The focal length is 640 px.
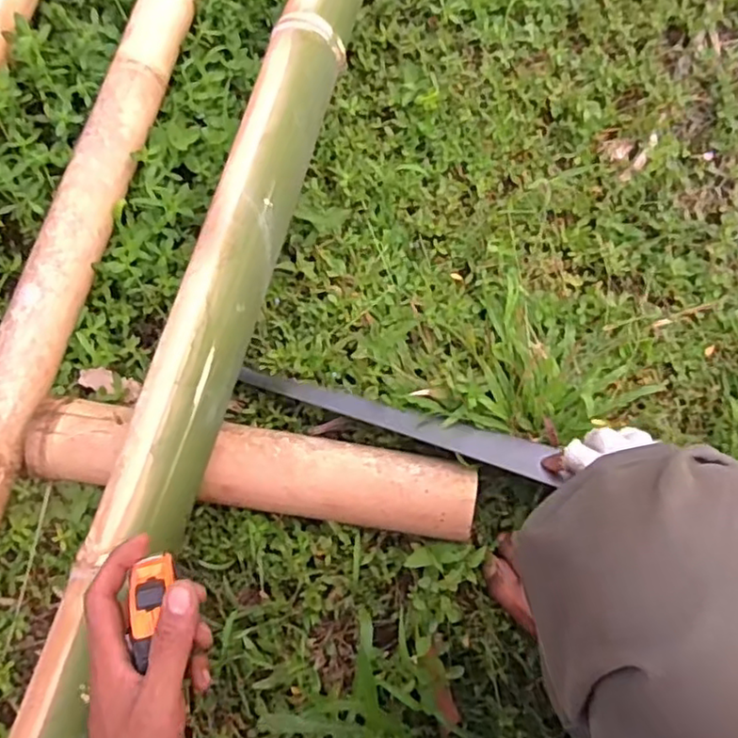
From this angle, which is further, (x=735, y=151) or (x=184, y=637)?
(x=735, y=151)

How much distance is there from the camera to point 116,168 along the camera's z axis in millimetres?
690

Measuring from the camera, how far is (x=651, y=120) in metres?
0.761

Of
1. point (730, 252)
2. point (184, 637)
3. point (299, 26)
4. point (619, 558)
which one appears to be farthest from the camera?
point (730, 252)

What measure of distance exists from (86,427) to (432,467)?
0.338 meters

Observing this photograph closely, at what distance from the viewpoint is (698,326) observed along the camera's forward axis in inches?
27.13

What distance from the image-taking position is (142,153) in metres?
0.699

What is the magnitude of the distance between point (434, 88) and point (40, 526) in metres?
0.640

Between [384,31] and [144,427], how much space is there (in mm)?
581

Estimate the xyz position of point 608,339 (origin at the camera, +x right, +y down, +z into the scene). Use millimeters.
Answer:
(254, -31, 674)

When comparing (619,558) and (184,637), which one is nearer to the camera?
(619,558)

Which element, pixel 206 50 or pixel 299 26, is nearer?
pixel 299 26

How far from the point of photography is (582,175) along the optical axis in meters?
0.754

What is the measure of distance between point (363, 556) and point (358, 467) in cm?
9.7

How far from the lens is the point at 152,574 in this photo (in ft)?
1.380

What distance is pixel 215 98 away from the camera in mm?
755

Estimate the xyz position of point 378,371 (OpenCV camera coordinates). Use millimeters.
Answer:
(10, 2, 672)

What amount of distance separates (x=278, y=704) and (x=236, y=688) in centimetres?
4.2

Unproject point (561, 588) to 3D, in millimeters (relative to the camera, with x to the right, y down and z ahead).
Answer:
(79, 91, 262)

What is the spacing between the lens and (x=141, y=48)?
72.5cm

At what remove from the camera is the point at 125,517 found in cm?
51.9

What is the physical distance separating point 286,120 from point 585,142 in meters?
0.368

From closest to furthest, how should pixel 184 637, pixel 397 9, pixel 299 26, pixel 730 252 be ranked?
pixel 184 637, pixel 299 26, pixel 730 252, pixel 397 9
